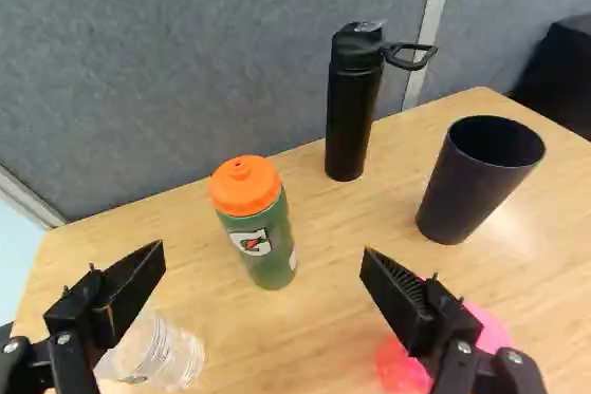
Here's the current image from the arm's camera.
Input: Teleop here, how wide is the dark cup @ (475, 184) so I can set the jaws?
1. 9.3 centimeters
2. 22.6 centimeters
3. 14.5 centimeters
4. 35.4 centimeters
Output: 1.
Input: What distance separates the black bottle @ (350, 105) from the dark cup @ (475, 184)?
1. 4.0 centimeters
2. 18.1 centimeters
3. 8.5 centimeters
Output: 2.
Input: Camera-to-dark cup @ (475, 184) range?
1. 13.4 centimeters
2. 37.6 centimeters
3. 26.6 centimeters
4. 18.9 centimeters
Output: 3.
